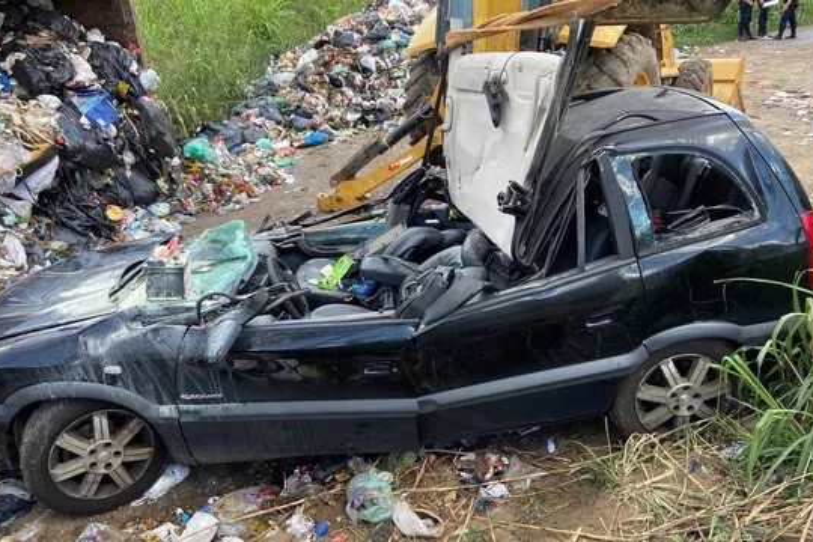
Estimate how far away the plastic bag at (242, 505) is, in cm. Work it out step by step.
Endpoints: (213, 511), (278, 490)
Real size ≈ 30.3 cm
Apparent size = √((278 - 213)² + (511 - 490)²) = 68 px
Focal length ≈ 760 px
Distance = focal length · real size / apparent size = 760 · 30.3 / 68 = 338.6 cm
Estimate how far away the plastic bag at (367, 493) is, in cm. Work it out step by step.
Endpoints: (372, 468), (372, 523)
Real size ≈ 23.2 cm
Apparent size = 523 - 468 = 55 px
Distance = focal length · real size / apparent size = 760 · 23.2 / 55 = 320.6 cm
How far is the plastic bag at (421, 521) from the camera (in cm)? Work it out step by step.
Endpoints: (392, 511), (442, 534)
Real size ≈ 22.5 cm
Apparent size = √((442 - 392)² + (534 - 511)²) = 55 px
Distance = focal length · real size / apparent size = 760 · 22.5 / 55 = 310.9 cm
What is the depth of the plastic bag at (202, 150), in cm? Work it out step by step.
Endpoints: (182, 151), (215, 151)
Real size ≈ 36.4 cm
Apparent size = 215 - 182 = 33 px
Distance = focal length · real size / apparent size = 760 · 36.4 / 33 = 838.3 cm
